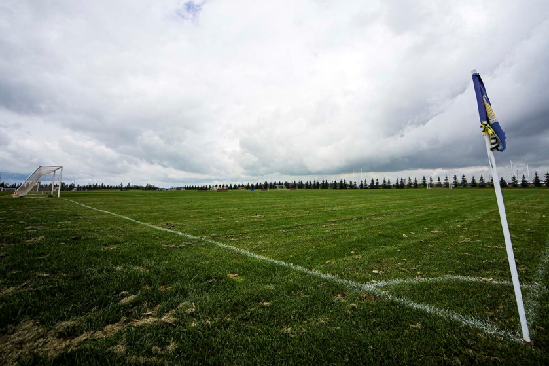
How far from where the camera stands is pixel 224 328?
2.86m

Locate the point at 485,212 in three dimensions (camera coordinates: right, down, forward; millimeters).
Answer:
(12168, 1723, 14087)

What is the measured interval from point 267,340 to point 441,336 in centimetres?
189

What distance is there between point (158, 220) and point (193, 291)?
8901 millimetres

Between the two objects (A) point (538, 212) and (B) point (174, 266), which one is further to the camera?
(A) point (538, 212)

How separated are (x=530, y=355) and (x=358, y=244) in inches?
176

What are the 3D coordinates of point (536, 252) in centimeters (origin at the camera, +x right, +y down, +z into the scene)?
(644, 171, 602)

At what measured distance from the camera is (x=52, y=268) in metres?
4.57

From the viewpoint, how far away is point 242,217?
42.1 feet

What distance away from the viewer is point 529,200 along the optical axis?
87.7 feet

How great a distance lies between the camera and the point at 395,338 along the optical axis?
266cm

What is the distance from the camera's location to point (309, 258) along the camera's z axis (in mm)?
5545

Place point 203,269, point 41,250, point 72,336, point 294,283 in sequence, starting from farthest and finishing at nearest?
point 41,250 → point 203,269 → point 294,283 → point 72,336

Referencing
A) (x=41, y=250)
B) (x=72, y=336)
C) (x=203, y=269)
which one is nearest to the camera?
(x=72, y=336)

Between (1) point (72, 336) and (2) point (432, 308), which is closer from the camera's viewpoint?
(1) point (72, 336)

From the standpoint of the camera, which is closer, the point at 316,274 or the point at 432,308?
the point at 432,308

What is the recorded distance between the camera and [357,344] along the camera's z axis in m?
2.56

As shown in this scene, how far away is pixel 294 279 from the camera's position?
14.0 feet

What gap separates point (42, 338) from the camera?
2600 millimetres

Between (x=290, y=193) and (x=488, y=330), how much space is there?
4950 cm

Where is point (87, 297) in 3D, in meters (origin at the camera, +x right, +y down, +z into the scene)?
(-2.65, 1.62, 3.48)

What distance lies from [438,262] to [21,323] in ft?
22.5

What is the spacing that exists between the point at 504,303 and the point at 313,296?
2618 millimetres
